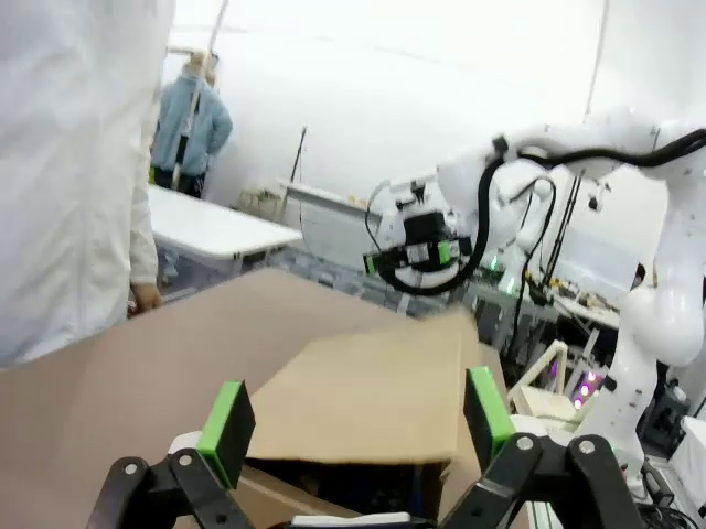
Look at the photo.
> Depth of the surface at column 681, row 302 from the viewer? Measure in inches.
20.5 inches.
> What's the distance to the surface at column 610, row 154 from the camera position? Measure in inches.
21.2 inches.
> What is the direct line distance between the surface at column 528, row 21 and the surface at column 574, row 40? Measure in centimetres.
53.3 centimetres.
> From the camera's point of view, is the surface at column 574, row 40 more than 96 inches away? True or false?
True.
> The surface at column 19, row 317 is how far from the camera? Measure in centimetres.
37.4 centimetres.
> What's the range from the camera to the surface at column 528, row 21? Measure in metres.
3.342 metres.
